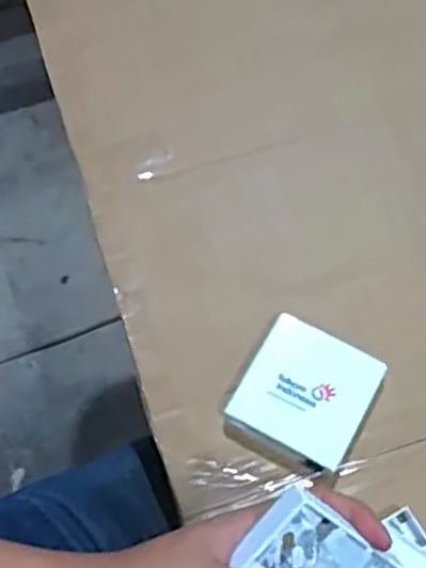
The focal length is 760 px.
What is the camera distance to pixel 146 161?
62.9 cm

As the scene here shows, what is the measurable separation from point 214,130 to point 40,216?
87.8cm

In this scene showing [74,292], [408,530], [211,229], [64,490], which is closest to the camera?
[408,530]

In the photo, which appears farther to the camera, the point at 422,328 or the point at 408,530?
the point at 422,328

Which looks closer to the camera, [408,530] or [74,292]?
[408,530]

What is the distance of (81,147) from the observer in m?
0.628

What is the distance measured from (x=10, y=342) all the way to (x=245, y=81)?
0.832 metres

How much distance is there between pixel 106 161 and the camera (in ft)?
2.051

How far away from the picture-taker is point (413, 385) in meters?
0.547

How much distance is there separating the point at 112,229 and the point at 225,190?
9.8 centimetres

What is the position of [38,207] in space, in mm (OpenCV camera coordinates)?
(-328, -142, 1484)

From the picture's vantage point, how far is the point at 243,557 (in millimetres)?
359

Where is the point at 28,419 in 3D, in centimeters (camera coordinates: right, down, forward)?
(-30.3, 22.5, 127.0)

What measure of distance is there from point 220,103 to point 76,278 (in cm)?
78.2

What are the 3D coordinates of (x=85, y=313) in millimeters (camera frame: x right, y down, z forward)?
(-222, 54, 1361)

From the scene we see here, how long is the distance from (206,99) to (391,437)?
1.065ft

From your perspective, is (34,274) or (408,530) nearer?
(408,530)

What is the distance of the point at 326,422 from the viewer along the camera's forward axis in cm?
50.7

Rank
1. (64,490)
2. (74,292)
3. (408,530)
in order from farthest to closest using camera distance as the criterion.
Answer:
1. (74,292)
2. (64,490)
3. (408,530)

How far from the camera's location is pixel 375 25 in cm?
68.4

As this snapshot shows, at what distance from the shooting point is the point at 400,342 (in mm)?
569

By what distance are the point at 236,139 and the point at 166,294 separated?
0.153 metres

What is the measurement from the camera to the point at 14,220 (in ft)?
4.858
